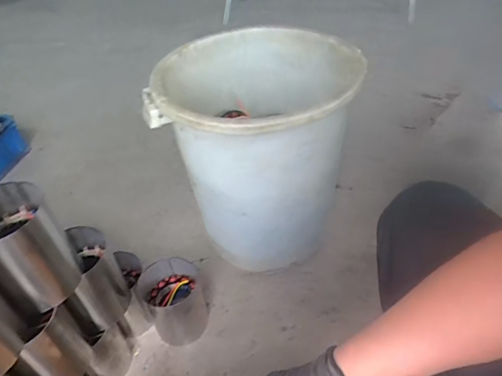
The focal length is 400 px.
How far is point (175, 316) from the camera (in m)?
0.828
